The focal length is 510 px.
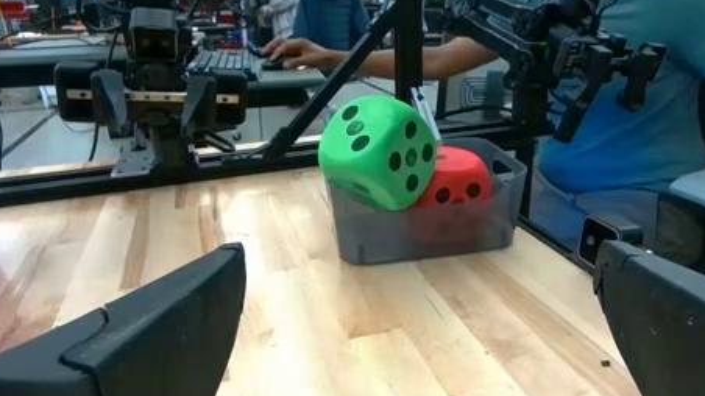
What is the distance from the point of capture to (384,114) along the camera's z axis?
43.2cm

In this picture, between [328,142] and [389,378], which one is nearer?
[389,378]

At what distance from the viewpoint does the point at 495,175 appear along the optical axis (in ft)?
1.660

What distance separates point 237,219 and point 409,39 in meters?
0.374

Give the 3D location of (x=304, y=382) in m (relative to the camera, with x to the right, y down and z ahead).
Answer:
(-0.031, 0.124, 0.347)

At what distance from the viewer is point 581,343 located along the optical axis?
364mm

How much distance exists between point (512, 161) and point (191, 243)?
1.149 feet

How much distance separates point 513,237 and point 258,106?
83.6cm

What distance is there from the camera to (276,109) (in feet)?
4.117

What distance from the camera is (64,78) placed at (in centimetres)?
51.7

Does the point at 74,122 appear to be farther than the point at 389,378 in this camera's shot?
Yes

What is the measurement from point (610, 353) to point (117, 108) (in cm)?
47.3

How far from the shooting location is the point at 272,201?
65.2 centimetres

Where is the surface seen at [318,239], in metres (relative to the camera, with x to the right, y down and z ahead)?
(-0.035, 0.044, 0.545)

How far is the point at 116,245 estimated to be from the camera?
1.817ft

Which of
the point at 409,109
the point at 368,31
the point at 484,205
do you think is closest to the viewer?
the point at 409,109

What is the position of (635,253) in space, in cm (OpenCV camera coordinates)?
(5.5, 1.1, 9.5)

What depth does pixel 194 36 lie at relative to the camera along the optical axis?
556mm

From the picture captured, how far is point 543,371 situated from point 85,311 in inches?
14.57

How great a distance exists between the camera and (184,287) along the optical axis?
3.32 inches

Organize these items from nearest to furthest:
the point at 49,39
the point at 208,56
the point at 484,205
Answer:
the point at 484,205, the point at 208,56, the point at 49,39

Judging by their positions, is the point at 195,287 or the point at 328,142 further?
the point at 328,142

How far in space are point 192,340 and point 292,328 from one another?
329mm
